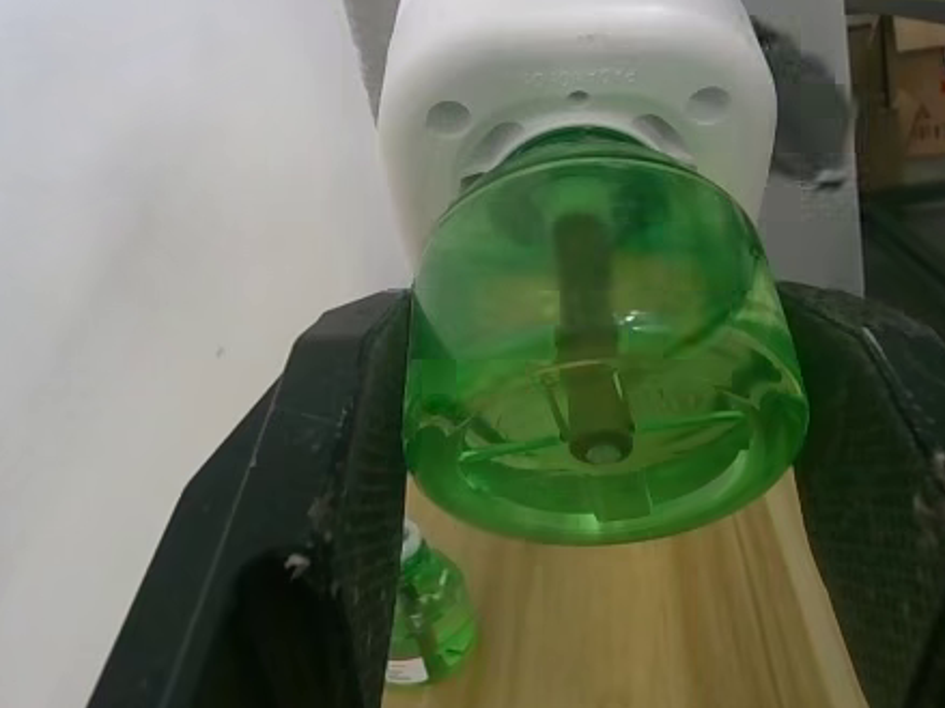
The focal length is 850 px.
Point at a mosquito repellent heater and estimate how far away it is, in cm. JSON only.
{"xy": [582, 39], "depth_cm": 10.1}
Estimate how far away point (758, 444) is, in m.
0.087
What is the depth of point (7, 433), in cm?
25.7
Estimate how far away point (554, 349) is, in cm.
8.1
